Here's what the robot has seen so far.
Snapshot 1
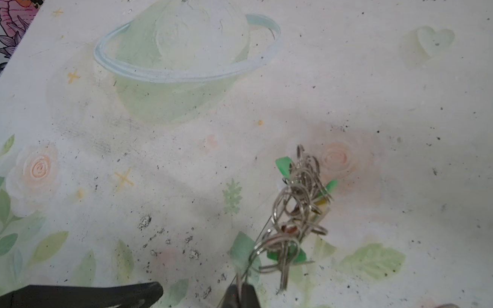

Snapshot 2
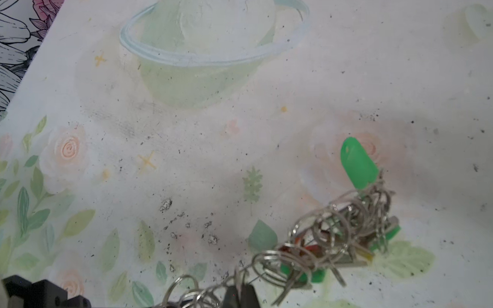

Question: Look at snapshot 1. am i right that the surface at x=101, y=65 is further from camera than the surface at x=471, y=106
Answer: Yes

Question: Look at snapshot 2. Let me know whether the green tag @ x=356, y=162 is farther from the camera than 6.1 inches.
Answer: Yes

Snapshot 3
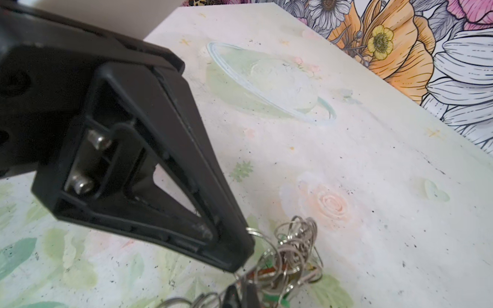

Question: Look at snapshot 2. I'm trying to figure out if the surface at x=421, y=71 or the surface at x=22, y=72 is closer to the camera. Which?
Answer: The surface at x=421, y=71 is closest.

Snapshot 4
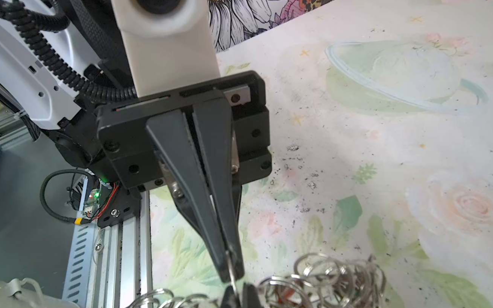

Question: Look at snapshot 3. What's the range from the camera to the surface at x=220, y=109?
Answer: 14.6 inches or so.

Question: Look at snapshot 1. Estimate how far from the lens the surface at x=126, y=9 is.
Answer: 15.1 inches.

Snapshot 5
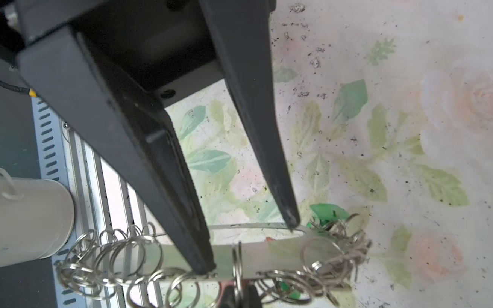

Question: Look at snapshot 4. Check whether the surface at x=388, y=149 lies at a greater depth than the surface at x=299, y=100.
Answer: No

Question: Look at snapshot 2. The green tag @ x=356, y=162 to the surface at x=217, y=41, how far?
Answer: Close to 8.5 inches.

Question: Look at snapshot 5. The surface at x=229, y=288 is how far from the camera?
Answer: Maybe 3.4 inches.

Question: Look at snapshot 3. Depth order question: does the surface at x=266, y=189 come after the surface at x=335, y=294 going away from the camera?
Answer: Yes

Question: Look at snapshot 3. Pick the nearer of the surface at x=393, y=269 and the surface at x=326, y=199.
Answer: The closer one is the surface at x=393, y=269.

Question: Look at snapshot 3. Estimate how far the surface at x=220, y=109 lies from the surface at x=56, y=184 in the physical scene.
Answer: ~11.3 inches

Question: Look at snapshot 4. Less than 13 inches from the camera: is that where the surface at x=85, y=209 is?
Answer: No

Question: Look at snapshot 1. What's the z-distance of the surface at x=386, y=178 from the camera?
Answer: 9.6 inches, roughly.

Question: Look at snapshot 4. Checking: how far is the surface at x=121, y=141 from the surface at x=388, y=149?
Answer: It's about 13.4 inches.

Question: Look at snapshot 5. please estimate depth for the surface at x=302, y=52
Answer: Somewhere near 11.6 inches.

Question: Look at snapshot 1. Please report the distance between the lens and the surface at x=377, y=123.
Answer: It's roughly 10.2 inches from the lens.

